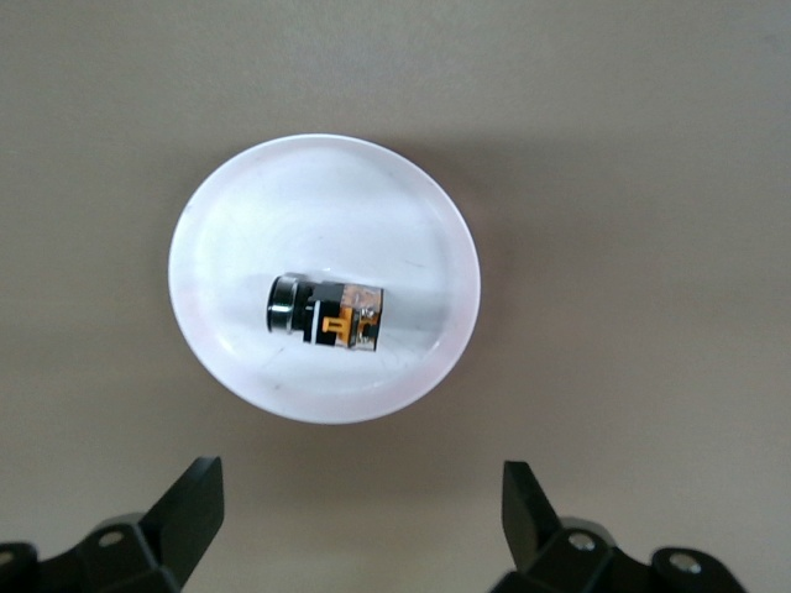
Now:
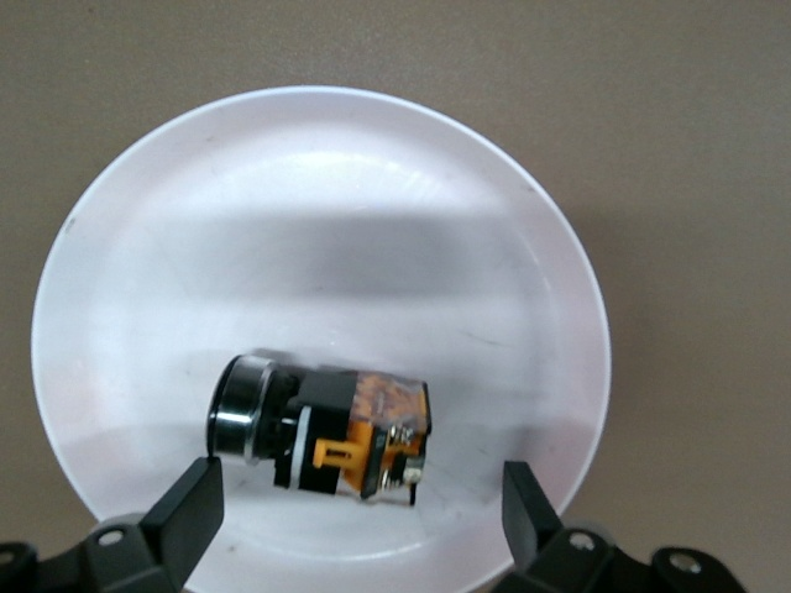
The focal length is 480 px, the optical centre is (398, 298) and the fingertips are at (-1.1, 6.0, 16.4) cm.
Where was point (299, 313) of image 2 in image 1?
[310, 251]
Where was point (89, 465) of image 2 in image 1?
[199, 336]
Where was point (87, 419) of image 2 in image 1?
[195, 314]
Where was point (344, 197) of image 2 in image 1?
[333, 187]
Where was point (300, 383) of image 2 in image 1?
[313, 290]
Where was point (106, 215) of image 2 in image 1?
[203, 203]
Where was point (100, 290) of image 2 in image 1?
[198, 243]
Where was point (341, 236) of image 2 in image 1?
[333, 209]
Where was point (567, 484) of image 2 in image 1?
[461, 343]
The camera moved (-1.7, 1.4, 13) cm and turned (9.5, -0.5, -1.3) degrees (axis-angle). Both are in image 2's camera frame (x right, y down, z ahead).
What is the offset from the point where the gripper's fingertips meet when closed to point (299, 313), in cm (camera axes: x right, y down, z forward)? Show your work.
Match in image 1: (310, 251)
Lens distortion: small, but the point shifts too little to triangulate reliably
Depth ≈ 16.7 cm
Right of the camera = (x - centre x) · depth / focal length = (299 - 398) · 16.7 / 480 = -3.4 cm
Down from the camera = (y - centre y) · depth / focal length = (313 - 298) · 16.7 / 480 = 0.5 cm
Offset = (right, down, depth) - fingertips = (-3.4, 0.5, 16.7) - (-1.1, 6.0, 16.4) = (-2.3, -5.5, 0.3) cm
Would the fingertips close on that exact spot? no
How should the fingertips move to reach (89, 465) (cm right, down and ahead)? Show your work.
Match in image 1: (199, 336)
Lens distortion: small
With the camera's turn undone = (199, 336) rotated by (-9.5, 0.5, 1.3) degrees = (197, 413)
Parallax in x = 197 - 89 = 108 px
Pixels from centre = 197 - 398 = -201 px
Depth = (focal length · move right - pixels from centre · move ahead) / parallax = (480 · (-1.7) - (-201) · 13) / 108 = (-816 - (-2613)) / 108 = 1797 / 108 = 16.6 cm
Right of the camera = (x - centre x) · depth / focal length = (89 - 398) · 16.6 / 480 = -10.7 cm
Down from the camera = (y - centre y) · depth / focal length = (465 - 298) · 16.6 / 480 = 5.8 cm
Offset = (right, down, depth) - fingertips = (-10.7, 5.8, 16.6) - (-1.1, 6.0, 16.4) = (-9.6, -0.2, 0.2) cm
Would the fingertips close on that exact spot? no
